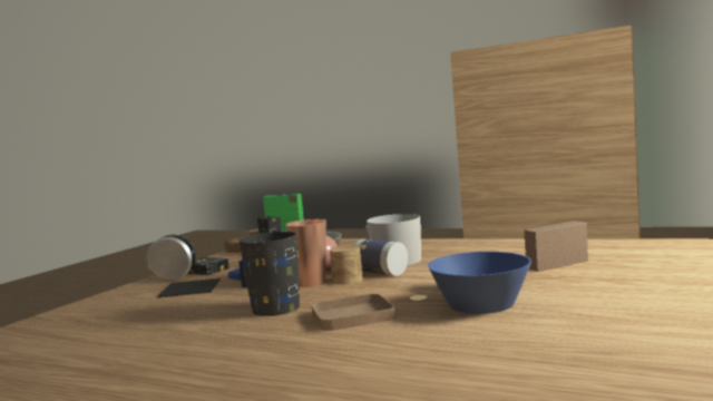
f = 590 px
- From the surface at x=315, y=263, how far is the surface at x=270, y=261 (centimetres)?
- 16.1 cm.
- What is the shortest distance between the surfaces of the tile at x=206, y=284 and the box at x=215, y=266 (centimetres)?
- 4.3 cm.
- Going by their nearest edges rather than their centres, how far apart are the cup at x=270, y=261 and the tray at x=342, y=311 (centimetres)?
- 3.6 cm.
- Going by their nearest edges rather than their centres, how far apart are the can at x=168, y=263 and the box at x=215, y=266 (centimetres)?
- 1.0 cm.
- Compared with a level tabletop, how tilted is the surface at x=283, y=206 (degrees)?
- 90°.
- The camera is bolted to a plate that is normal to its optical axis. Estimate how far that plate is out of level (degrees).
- 83°.
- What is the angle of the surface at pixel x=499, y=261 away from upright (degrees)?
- 22°.
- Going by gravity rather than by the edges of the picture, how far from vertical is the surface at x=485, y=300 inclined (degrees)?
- 25°.
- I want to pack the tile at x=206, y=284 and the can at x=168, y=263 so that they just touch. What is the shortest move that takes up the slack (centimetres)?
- 1.9 cm.
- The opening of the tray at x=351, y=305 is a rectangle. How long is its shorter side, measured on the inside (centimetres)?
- 8.3 cm.
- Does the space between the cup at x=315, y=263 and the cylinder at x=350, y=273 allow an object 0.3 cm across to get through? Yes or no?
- Yes.
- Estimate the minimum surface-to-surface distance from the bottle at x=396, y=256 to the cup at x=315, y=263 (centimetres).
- 5.0 cm.
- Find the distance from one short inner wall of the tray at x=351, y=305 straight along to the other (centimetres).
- 9.7 cm.
